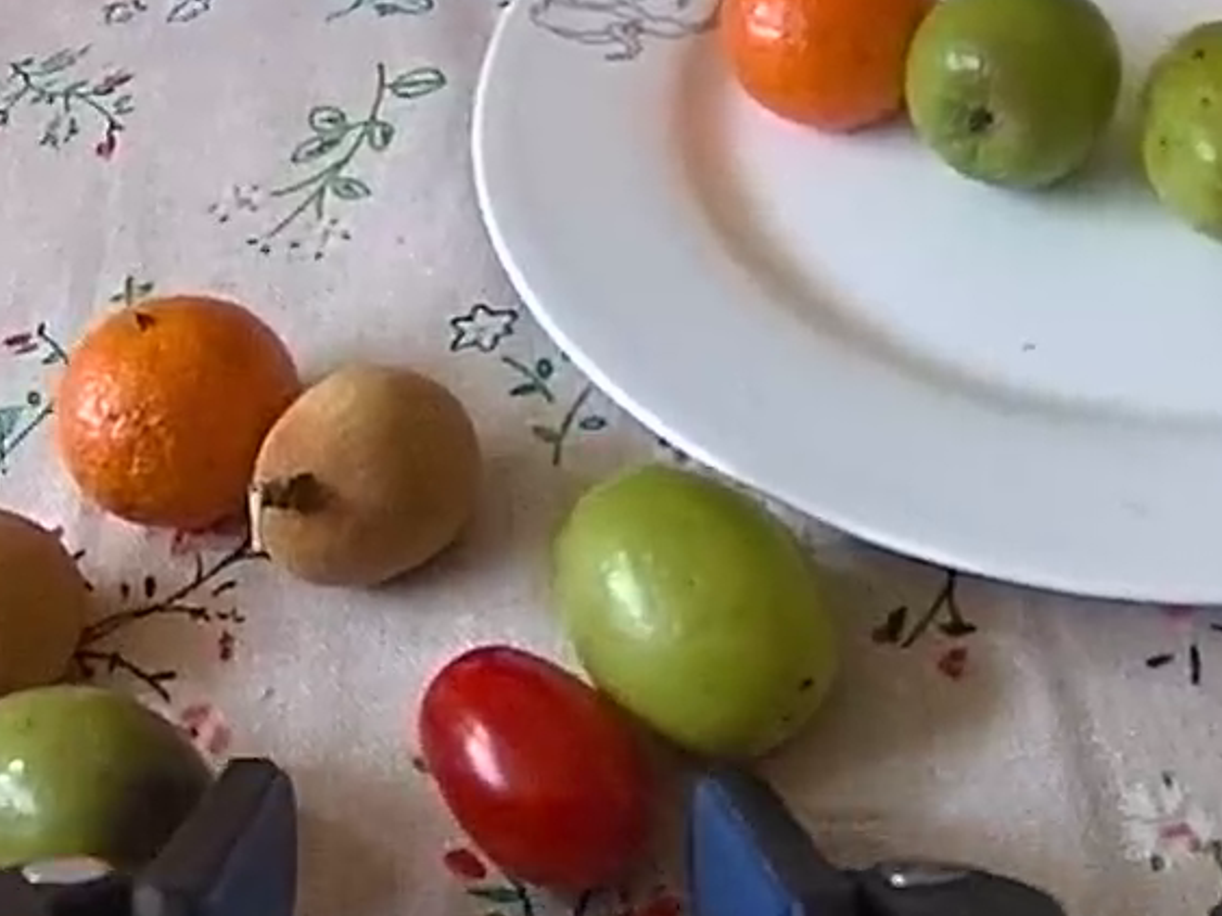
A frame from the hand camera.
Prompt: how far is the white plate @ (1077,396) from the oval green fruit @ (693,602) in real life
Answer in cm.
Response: 6.3

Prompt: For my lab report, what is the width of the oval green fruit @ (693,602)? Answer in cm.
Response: 3.4

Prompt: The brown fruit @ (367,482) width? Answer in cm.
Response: 2.8

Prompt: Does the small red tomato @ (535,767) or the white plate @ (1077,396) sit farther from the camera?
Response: white plate

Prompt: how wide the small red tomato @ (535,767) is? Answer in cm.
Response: 2.0

